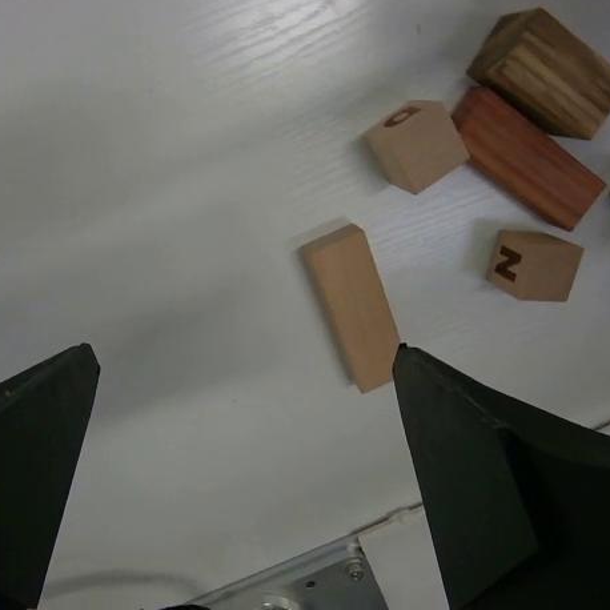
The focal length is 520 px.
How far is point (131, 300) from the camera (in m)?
0.260
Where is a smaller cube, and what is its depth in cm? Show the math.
Position in the image: (416, 144)
Endpoints: (382, 169), (452, 122)
Apparent size = √((452 − 382)² + (169 − 122)²) = 84 px
Physical size ≈ 3.6 cm
Distance from the camera = focal length × physical size / apparent size = 520 × 3.6 / 84 = 22.3 cm
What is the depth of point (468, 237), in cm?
27.7
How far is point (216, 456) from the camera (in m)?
0.302
